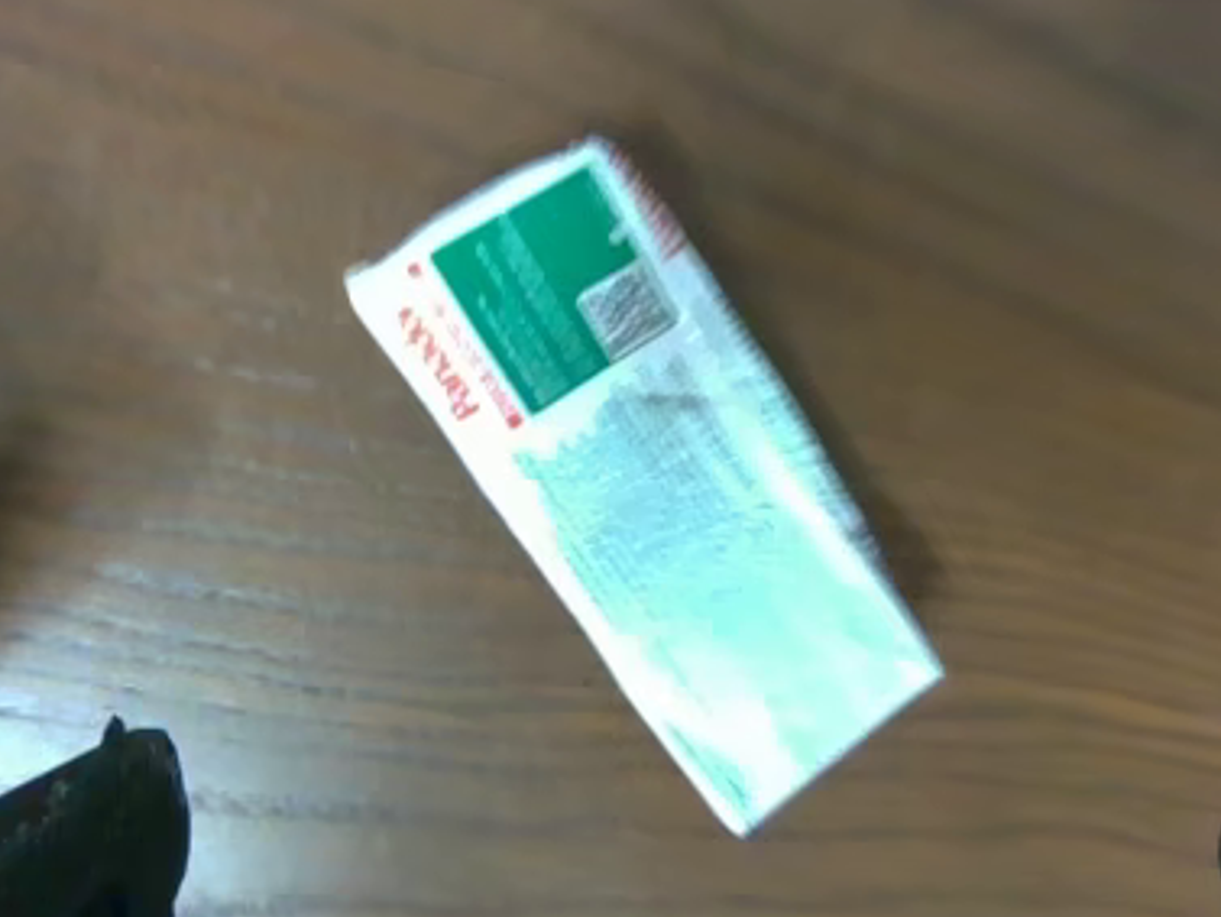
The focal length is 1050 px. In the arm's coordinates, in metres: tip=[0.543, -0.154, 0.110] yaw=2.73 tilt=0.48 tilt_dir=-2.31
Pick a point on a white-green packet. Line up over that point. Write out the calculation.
White-green packet: pixel (542, 309)
Where the gripper would land: (617, 644)
Gap right in the image ≈ -0.013 m
Gap up in the image ≈ 0.060 m
Image right, in the arm's axes = (cos(yaw), sin(yaw)) = (cos(2.73), sin(2.73)) = (-0.916, 0.400)
Image up, in the arm's axes = (-sin(yaw), cos(yaw)) = (-0.400, -0.916)
Move = gap right · image right + gap up · image up = -0.013 · (-0.916, 0.400) + 0.060 · (-0.400, -0.916) = (-0.012, -0.060) m
Target = tip + move = (0.543, -0.154) + (-0.012, -0.060) = (0.531, -0.214) m
Distance to move = √((-0.012)² + (-0.060)²) = 0.061 m
Lined up before the move (within 0.02 m)? 0.061 ≥ 0.02, so no
